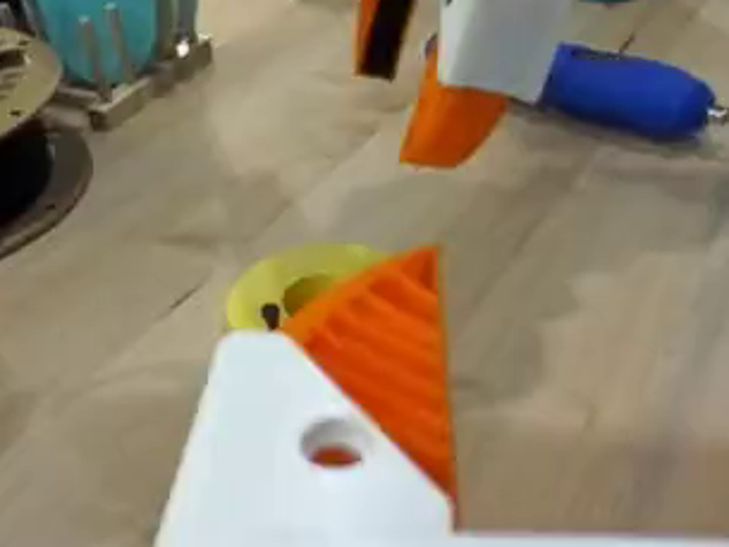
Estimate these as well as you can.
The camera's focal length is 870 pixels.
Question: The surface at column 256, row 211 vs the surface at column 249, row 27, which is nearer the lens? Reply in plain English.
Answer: The surface at column 256, row 211 is nearer.

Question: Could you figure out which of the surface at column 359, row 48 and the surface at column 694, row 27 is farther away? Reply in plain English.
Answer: The surface at column 694, row 27, by depth.

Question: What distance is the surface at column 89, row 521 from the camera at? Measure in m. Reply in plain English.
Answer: 0.354 m or so.

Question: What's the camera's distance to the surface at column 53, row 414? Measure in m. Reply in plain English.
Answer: 0.401 m from the camera.

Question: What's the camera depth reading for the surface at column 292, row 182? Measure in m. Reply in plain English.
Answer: Estimated at 0.535 m.

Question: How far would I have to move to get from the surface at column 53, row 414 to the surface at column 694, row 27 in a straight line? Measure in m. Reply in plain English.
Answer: They're about 0.554 m apart.

